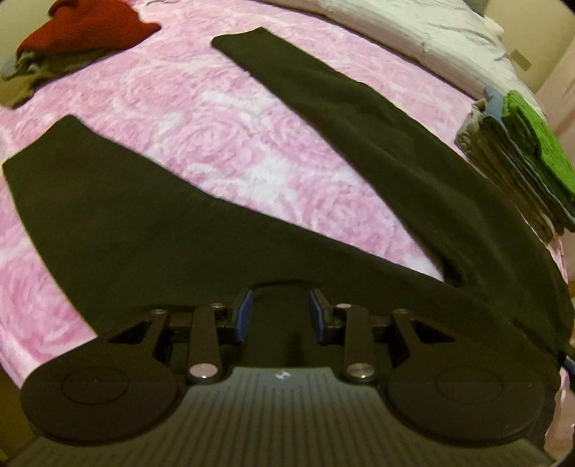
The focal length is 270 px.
the depth at the white quilted cover at (424, 32)? (in millimeters) About 520 mm.
What's the depth of the pink blanket at (201, 151) in this frame? (in millimeters) About 293 mm.
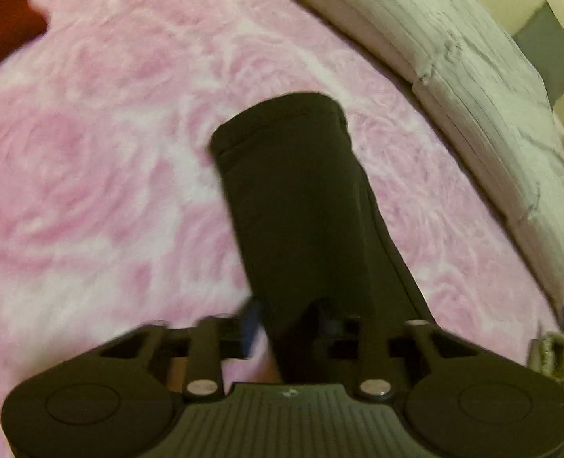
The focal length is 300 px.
the depth at the pink rose-print blanket at (96, 176)? (in millimeters) About 138 mm.
What's the depth of pixel (162, 286) in this frame? (in millimeters) About 137 mm.
